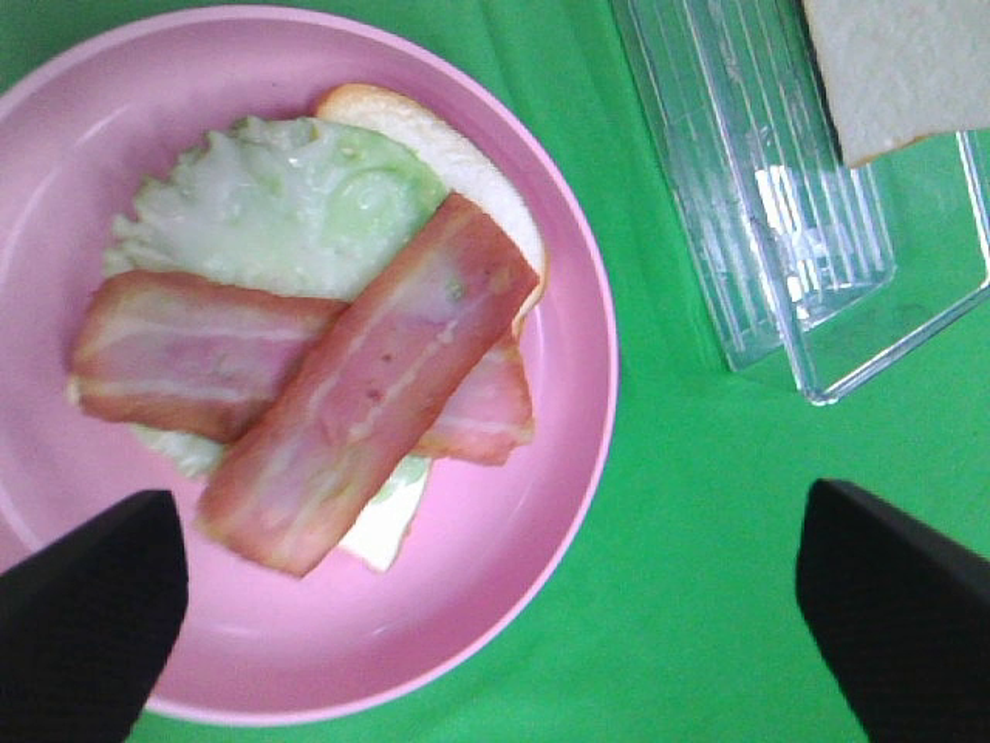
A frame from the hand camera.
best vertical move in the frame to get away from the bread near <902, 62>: down
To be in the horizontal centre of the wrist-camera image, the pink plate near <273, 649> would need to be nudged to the right.
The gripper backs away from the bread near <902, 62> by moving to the left.
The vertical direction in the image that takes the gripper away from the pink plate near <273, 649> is up.
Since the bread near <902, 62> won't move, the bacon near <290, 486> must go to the right in the image to meet it.
